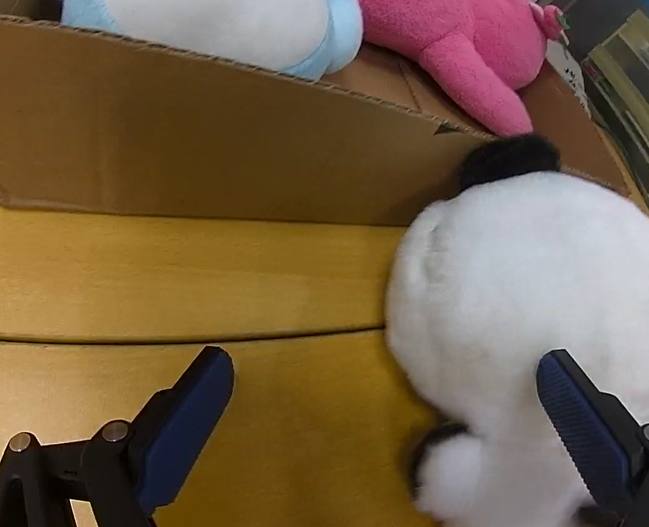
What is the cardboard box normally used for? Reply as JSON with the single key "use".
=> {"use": "storing or carrying things"}
Would the cardboard box at (141, 125) be farther from the viewpoint than the black ear at (510, 161)? (yes/no)
=> no
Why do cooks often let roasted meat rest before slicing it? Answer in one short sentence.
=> Resting helps the meat keep more of its juices when it is cut.
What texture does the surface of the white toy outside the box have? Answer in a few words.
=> Soft and fluffy
Please determine how far apart the black ear at (510, 161) and the cardboard box at (141, 125) are.
=> 14.3 centimeters
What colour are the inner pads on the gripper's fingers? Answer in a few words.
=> Dark blue
